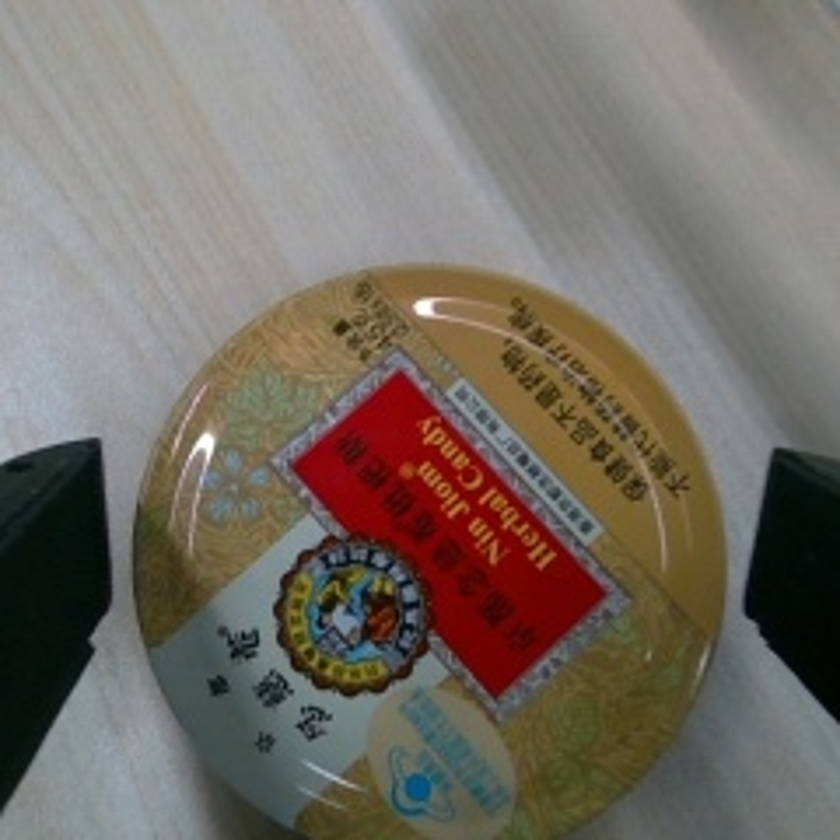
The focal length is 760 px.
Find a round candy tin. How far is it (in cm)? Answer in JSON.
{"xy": [432, 537], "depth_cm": 8.9}
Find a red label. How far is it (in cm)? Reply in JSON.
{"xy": [393, 470], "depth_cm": 9.1}
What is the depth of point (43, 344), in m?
0.117
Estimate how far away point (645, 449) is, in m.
0.090
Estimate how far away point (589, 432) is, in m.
0.091
